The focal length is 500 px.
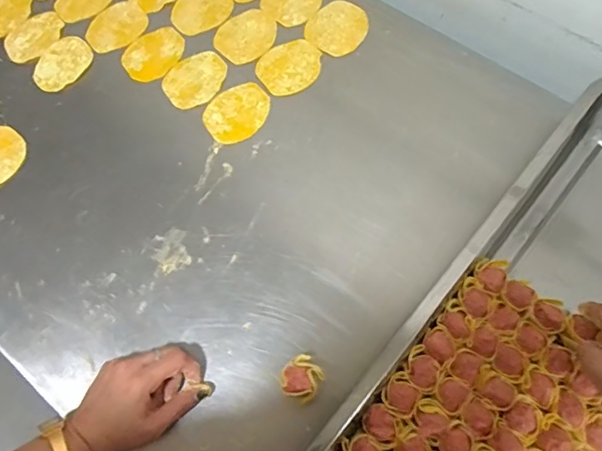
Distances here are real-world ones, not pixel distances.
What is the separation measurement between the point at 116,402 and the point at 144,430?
37mm

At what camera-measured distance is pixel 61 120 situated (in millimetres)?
618

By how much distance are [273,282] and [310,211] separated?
0.089 m

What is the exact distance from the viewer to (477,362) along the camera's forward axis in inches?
18.33

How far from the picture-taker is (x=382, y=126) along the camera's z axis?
0.581 metres

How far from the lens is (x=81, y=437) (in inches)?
17.72

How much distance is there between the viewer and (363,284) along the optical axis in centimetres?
53.1

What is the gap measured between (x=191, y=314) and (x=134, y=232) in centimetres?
11.8

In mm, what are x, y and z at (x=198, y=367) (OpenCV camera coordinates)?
(-98, 135, 493)

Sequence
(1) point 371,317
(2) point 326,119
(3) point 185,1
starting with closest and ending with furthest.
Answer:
(1) point 371,317 → (2) point 326,119 → (3) point 185,1

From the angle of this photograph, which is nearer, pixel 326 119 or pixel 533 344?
pixel 533 344

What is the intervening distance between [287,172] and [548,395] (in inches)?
13.14

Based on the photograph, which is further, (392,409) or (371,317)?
(371,317)

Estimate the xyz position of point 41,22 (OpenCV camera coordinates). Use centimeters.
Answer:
(-35.1, -27.6, 66.3)

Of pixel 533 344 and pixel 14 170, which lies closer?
pixel 533 344

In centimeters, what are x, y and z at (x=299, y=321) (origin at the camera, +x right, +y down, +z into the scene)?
(-0.1, 9.8, 52.3)

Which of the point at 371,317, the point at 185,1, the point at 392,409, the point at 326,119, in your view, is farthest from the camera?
the point at 185,1

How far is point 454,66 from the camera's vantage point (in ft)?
1.921

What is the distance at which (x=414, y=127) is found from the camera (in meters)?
0.576

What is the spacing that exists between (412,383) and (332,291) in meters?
0.120

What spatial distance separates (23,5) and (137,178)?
325 mm

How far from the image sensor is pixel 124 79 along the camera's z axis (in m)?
0.623

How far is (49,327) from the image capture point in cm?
53.5
